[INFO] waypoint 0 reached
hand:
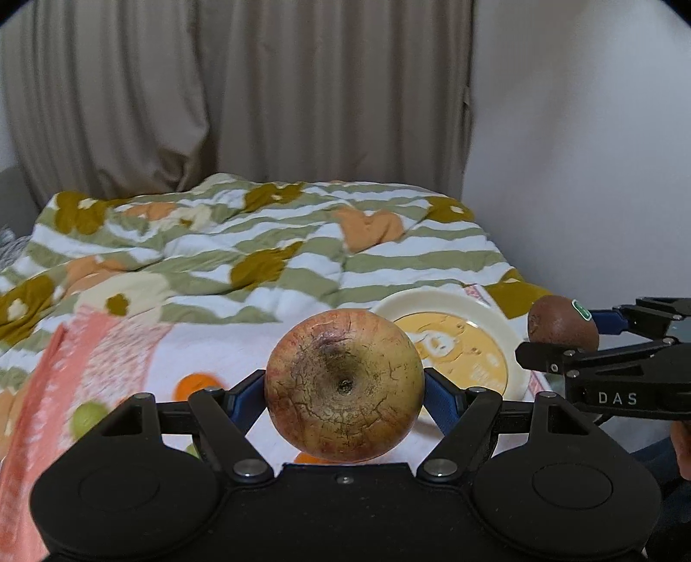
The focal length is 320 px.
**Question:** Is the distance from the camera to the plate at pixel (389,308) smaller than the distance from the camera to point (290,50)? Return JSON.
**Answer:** {"value": true}

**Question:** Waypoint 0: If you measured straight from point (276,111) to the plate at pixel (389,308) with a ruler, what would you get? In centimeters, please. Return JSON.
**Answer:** {"value_cm": 117.4}

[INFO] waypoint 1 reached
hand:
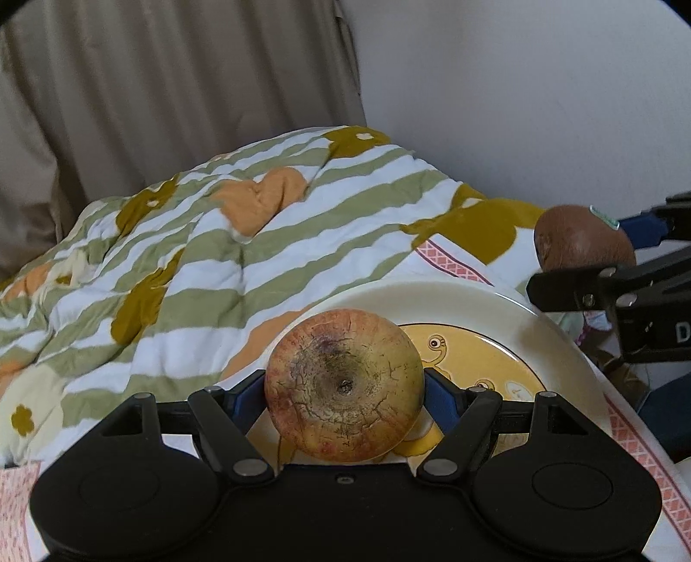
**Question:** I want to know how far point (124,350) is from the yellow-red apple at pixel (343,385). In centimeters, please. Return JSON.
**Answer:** {"value_cm": 53.9}

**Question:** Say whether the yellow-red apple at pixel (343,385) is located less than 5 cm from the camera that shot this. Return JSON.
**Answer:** {"value": false}

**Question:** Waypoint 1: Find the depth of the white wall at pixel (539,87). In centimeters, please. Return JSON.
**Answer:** {"value_cm": 46.5}

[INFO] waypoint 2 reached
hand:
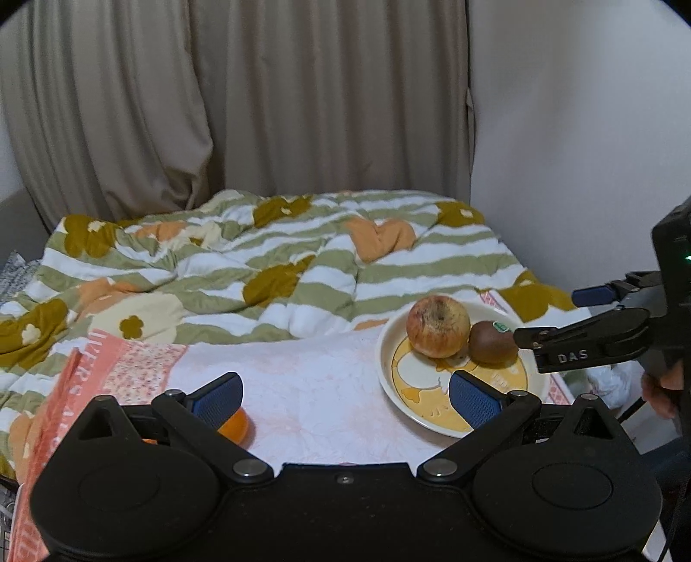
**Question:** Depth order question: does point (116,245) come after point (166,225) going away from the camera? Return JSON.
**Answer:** {"value": false}

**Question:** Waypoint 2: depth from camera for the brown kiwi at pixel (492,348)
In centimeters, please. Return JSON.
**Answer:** {"value_cm": 33.7}

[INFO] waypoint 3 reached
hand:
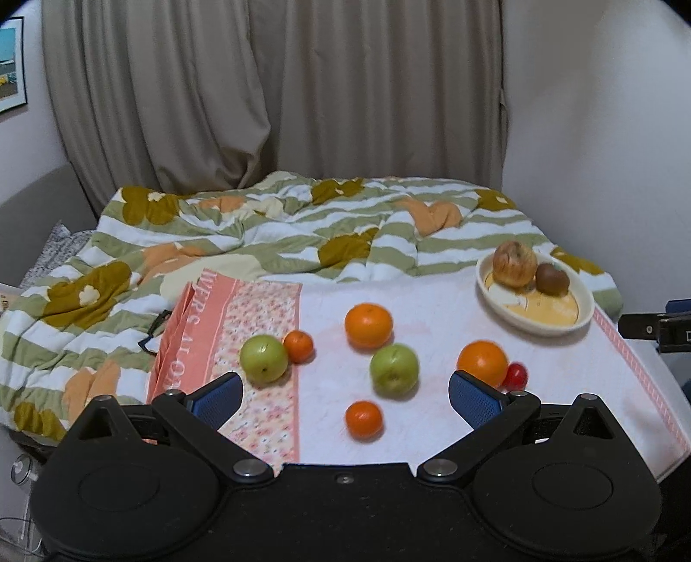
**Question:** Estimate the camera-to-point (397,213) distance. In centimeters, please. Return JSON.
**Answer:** {"value_cm": 97.2}

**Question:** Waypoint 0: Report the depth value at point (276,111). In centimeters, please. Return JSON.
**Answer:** {"value_cm": 117.4}

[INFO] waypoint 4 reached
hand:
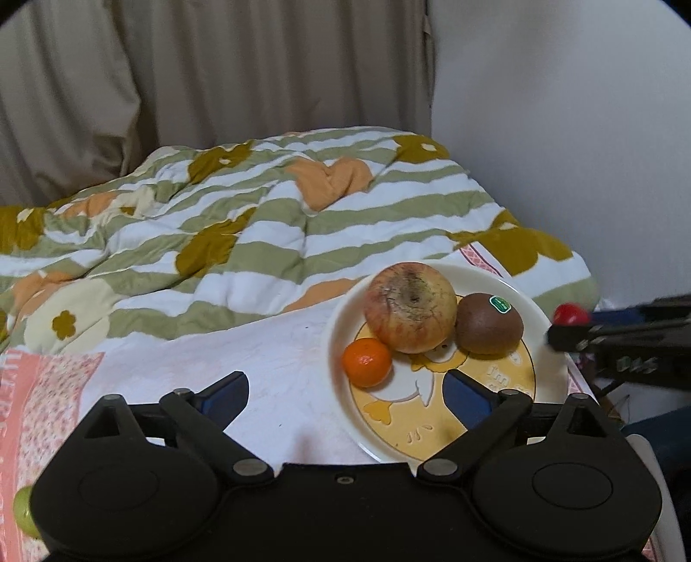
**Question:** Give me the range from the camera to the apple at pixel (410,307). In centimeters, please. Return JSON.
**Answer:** {"value_cm": 22.9}

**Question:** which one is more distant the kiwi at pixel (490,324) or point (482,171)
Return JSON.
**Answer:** {"value": "point (482,171)"}

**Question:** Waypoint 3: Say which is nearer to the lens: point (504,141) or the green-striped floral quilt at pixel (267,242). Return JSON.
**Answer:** {"value": "green-striped floral quilt at pixel (267,242)"}

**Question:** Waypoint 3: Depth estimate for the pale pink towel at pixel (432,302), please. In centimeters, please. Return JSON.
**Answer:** {"value_cm": 45.6}

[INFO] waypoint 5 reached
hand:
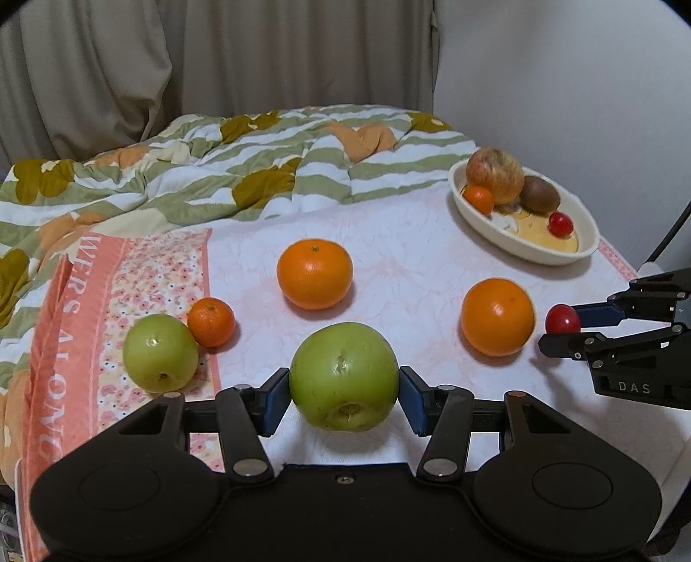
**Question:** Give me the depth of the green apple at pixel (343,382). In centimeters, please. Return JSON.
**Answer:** {"value_cm": 12.6}

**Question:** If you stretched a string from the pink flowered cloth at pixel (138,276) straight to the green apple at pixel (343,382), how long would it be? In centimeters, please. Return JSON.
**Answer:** {"value_cm": 26.1}

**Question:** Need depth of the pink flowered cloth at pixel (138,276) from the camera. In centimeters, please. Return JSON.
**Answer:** {"value_cm": 27.5}

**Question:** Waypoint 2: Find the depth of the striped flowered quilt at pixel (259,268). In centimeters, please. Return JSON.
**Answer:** {"value_cm": 86.9}

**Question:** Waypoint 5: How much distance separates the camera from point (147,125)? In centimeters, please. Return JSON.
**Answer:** {"value_cm": 94.6}

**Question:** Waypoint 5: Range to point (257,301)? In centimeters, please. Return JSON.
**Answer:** {"value_cm": 26.0}

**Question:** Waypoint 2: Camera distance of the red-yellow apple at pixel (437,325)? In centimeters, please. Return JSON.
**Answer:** {"value_cm": 33.5}

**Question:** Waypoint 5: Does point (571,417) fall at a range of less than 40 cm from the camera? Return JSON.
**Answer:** {"value": true}

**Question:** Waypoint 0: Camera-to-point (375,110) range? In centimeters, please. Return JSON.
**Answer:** {"value_cm": 121.4}

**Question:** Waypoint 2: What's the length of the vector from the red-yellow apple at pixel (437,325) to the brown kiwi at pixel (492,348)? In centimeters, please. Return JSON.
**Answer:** {"value_cm": 7.4}

